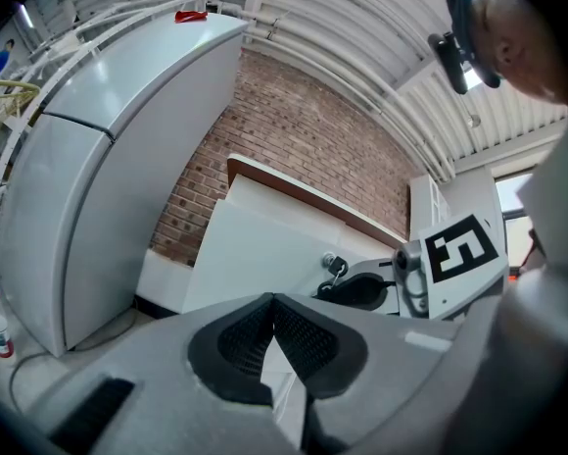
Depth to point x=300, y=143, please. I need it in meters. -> about 1.054 m
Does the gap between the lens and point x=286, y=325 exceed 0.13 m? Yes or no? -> no
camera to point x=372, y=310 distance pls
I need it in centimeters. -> about 12.6 cm
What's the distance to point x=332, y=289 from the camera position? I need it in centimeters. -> about 17.2 cm
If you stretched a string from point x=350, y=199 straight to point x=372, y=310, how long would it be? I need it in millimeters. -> about 1197 mm
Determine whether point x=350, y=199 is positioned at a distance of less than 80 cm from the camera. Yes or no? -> no
